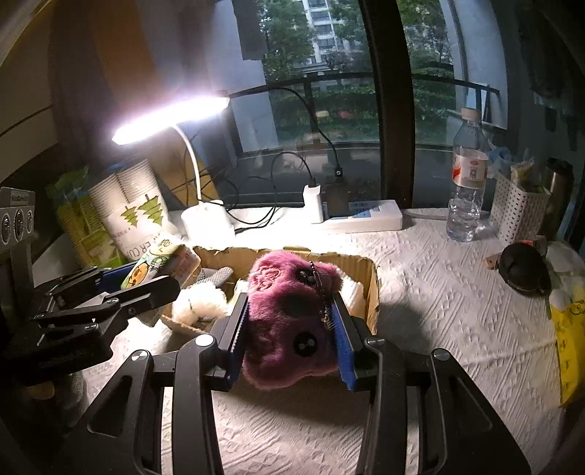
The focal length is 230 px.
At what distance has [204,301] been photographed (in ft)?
0.782

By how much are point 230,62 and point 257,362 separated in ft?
1.988

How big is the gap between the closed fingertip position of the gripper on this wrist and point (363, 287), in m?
0.158

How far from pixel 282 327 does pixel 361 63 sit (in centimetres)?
53.0

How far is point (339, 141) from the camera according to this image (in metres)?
0.495

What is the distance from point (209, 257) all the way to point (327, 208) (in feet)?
0.708

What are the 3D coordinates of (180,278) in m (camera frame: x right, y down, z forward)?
(-0.077, 0.028, 0.146)

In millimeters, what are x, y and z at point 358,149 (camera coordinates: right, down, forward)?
(166, -216, 496)

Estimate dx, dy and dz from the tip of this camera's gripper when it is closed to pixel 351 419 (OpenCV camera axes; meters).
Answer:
(0.058, 0.136, 0.029)

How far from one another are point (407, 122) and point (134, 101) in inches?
23.53

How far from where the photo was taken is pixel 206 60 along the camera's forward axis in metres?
0.414

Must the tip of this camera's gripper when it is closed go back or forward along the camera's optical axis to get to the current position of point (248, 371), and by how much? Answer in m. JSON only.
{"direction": "back", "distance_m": 0.037}

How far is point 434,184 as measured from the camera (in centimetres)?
45.2

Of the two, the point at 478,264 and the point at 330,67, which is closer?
the point at 478,264

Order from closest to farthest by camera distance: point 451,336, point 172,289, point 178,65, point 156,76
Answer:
point 172,289, point 451,336, point 156,76, point 178,65

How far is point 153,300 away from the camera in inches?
4.77

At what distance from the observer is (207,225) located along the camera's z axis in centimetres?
42.3

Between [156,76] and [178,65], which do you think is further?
[178,65]

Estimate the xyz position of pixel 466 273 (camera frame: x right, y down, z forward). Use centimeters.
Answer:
(26.7, 5.2, 25.8)

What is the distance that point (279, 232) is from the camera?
1.444 ft

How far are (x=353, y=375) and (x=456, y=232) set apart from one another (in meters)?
0.369

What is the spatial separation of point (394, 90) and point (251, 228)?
413 mm

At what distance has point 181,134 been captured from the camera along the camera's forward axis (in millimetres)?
301

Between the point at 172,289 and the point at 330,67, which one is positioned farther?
the point at 330,67

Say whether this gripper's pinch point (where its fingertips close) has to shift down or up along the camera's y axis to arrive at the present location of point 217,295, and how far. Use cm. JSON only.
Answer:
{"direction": "down", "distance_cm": 3.1}

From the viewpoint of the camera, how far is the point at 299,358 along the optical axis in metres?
0.092

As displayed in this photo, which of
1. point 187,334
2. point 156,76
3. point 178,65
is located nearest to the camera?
point 187,334
